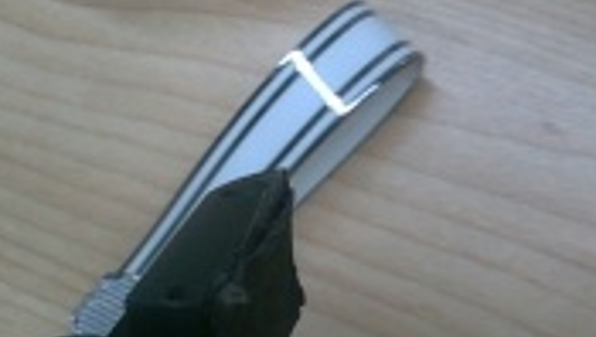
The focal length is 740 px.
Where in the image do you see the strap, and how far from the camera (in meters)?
(298,110), 0.141 meters

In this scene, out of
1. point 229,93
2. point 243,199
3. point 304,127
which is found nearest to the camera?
point 243,199

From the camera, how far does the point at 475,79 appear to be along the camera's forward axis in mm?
152

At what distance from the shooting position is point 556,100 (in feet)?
0.48

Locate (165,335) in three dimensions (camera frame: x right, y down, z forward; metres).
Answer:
(-0.012, 0.015, 0.071)

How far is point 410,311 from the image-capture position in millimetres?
149

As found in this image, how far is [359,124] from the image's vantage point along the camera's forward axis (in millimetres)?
146

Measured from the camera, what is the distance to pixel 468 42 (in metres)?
0.15

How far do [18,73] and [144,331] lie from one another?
12.5 centimetres

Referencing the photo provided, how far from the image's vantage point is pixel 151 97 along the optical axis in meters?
0.17

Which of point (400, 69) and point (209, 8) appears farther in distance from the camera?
point (209, 8)

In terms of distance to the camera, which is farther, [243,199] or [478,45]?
[478,45]

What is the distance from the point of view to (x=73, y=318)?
0.16 meters

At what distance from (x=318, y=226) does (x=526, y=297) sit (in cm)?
4.5

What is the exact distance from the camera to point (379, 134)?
156mm

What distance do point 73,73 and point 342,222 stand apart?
0.07 meters

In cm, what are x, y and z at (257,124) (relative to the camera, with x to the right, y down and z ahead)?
(-0.7, -0.8, 14.3)
